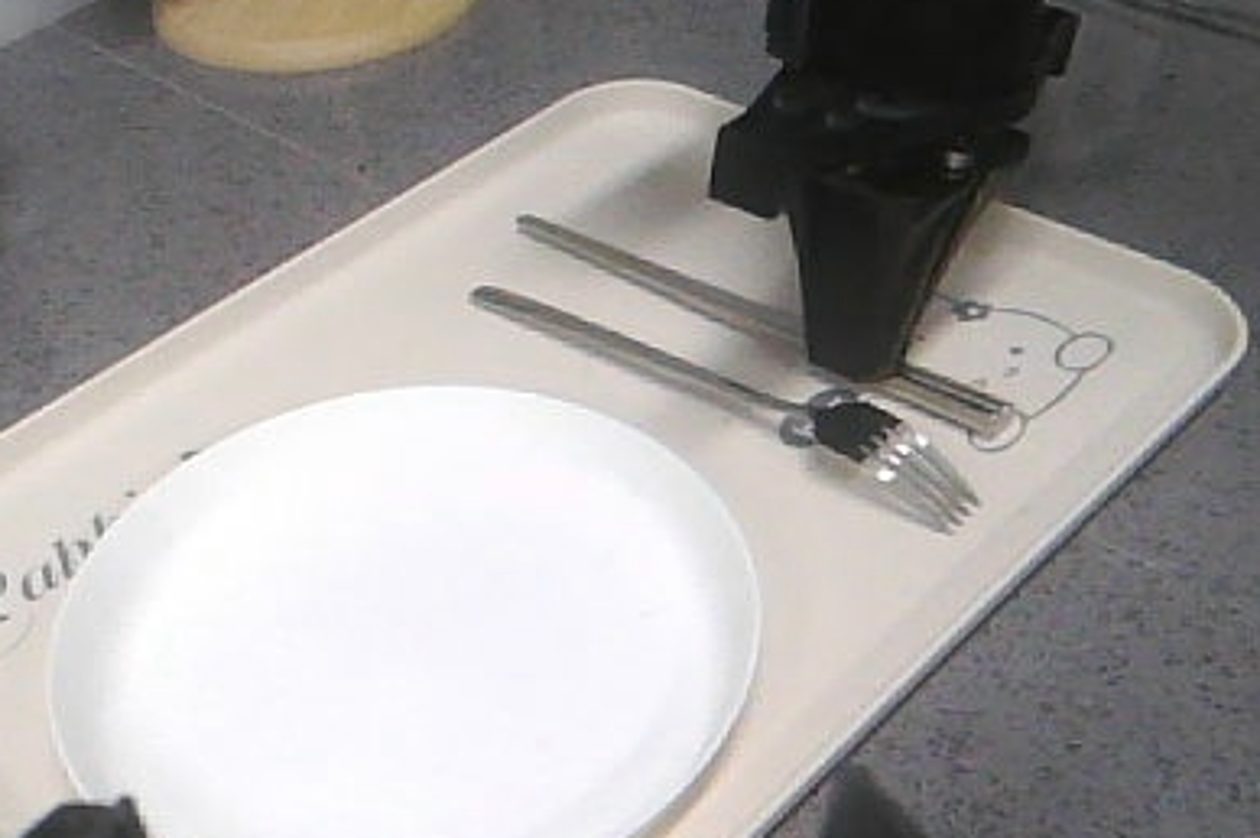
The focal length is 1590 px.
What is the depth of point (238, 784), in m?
0.40
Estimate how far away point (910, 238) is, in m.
0.44
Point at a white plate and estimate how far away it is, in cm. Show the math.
Pixel: (414, 644)
Opposite edges: (53, 657), (755, 657)
Span in the image = 755 - 53 = 702 px
Physical span ≈ 18.4 cm
Depth = focal length · physical span / span in the image = 1590 · 18.4 / 702 = 41.7 cm
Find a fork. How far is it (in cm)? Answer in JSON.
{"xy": [914, 479], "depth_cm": 45.4}
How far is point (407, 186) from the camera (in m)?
0.60
